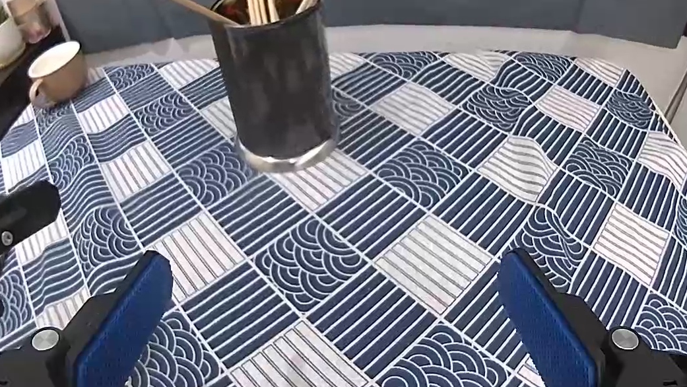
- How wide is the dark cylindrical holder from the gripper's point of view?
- 0.096 m
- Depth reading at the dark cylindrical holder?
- 0.340 m
